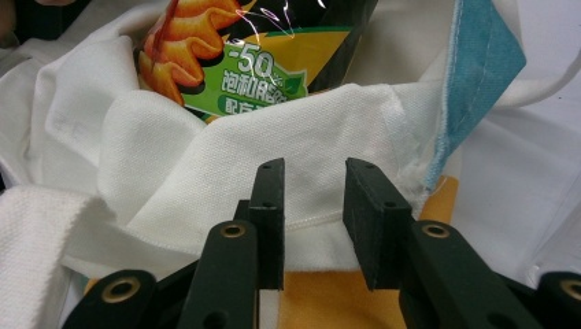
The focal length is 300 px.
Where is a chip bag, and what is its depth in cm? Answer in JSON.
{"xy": [236, 56], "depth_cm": 13.9}
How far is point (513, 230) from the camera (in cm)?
15.7
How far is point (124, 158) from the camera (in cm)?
13.4
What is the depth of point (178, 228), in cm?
10.8
